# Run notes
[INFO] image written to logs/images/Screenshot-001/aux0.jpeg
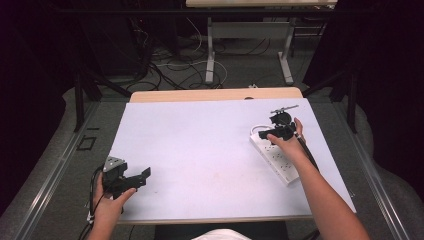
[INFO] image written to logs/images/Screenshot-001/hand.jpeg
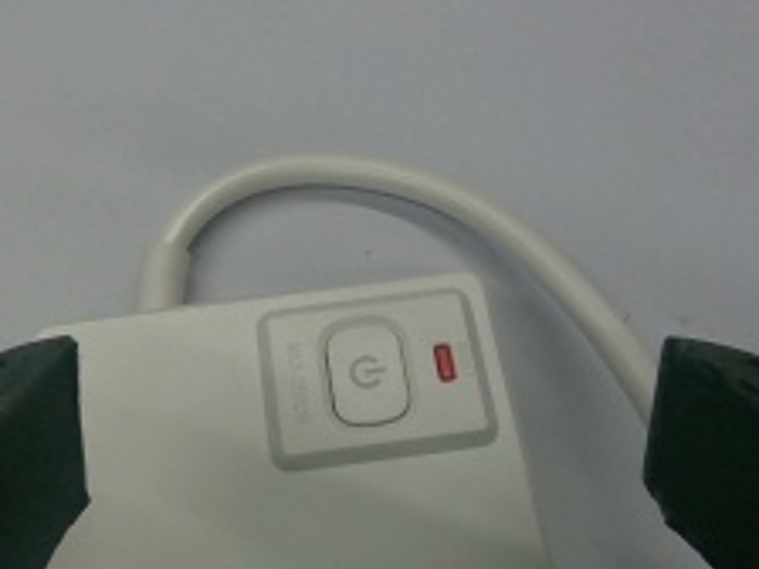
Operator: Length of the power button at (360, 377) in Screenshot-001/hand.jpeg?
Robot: 18 mm
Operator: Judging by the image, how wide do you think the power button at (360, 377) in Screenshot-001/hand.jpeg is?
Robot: 13 mm
